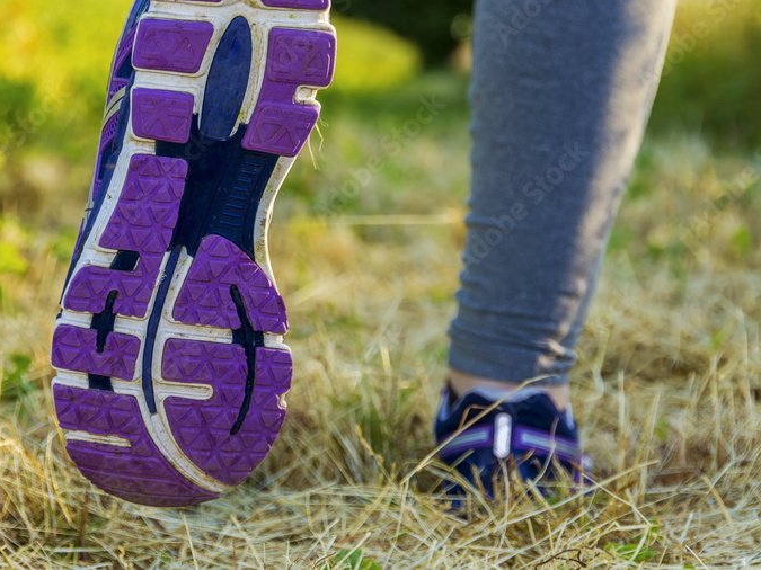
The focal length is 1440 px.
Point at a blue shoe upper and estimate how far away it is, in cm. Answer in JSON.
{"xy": [507, 443], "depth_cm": 78.5}
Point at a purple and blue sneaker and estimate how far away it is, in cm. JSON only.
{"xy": [192, 222], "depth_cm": 67.2}
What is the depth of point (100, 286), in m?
0.666
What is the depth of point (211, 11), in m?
0.660
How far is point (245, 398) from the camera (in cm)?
67.5
